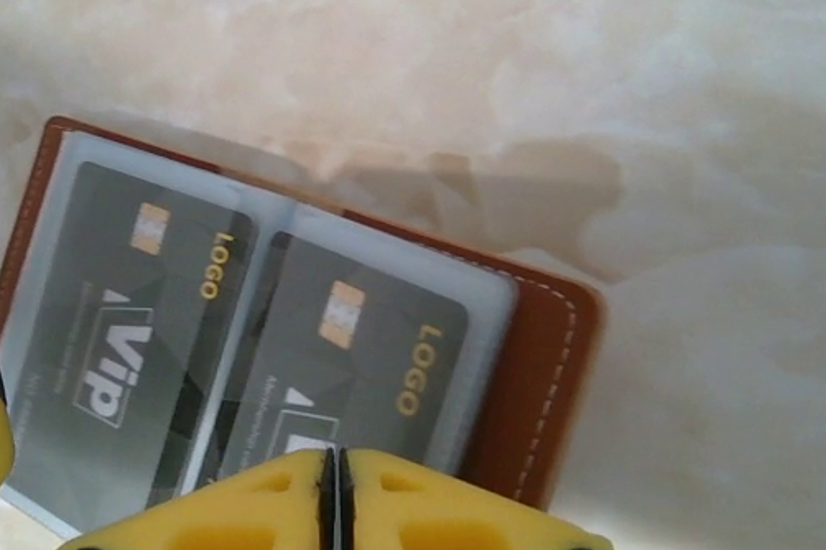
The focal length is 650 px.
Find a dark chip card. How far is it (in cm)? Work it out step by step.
Position in the image: (148, 262)
Endpoints: (71, 525), (171, 189)
Apparent span = sqrt((171 - 71)**2 + (525 - 189)**2) = 351 px
True span ~ 8.5 cm
Depth = focal length * true span / apparent span = 650 * 8.5 / 351 = 15.7 cm
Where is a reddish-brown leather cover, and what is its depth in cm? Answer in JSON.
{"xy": [548, 351], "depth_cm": 9.5}
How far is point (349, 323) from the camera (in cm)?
11.7
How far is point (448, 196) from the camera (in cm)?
14.1
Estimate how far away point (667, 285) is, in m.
0.12
